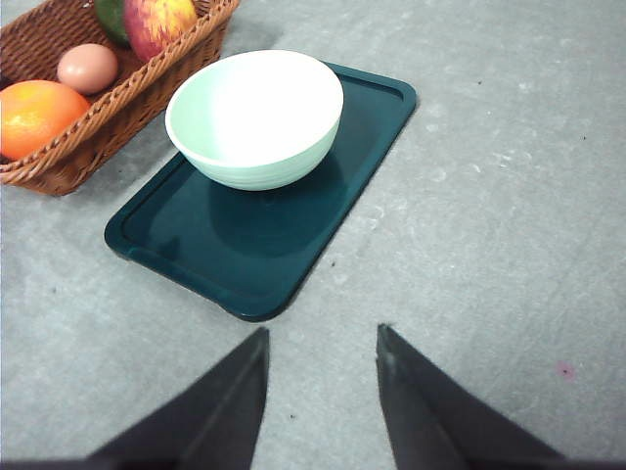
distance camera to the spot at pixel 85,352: 296 millimeters
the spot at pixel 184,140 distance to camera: 330 millimeters
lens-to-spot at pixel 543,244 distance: 315 millimeters
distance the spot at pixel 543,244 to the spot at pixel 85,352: 323 millimeters
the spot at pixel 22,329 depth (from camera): 310 millimeters
